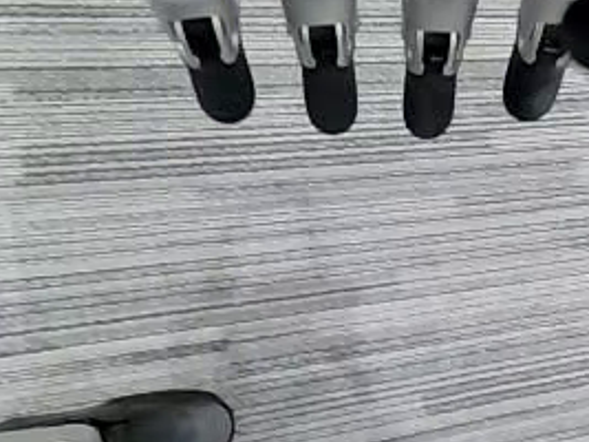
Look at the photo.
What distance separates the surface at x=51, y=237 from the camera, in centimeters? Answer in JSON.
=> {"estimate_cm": 62.6}
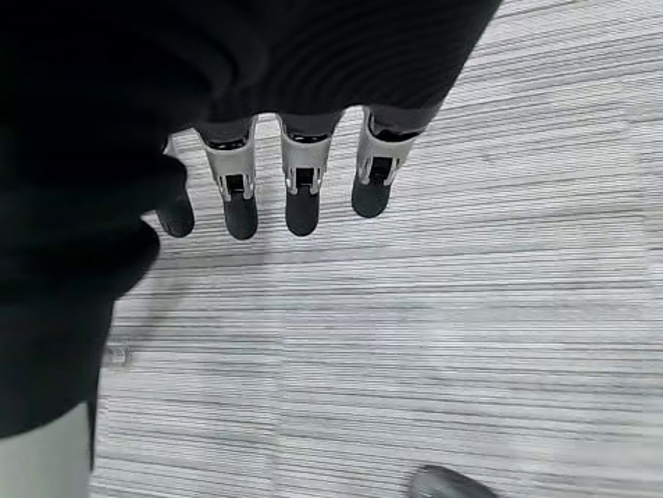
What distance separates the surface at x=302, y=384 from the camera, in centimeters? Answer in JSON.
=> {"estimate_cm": 66.7}
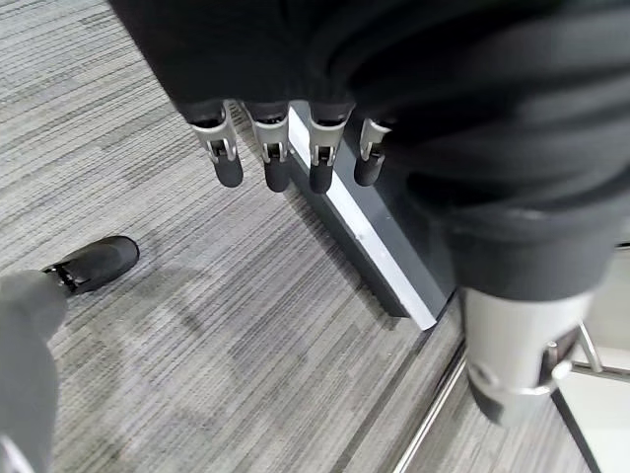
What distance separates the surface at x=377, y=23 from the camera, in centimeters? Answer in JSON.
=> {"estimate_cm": 4.5}
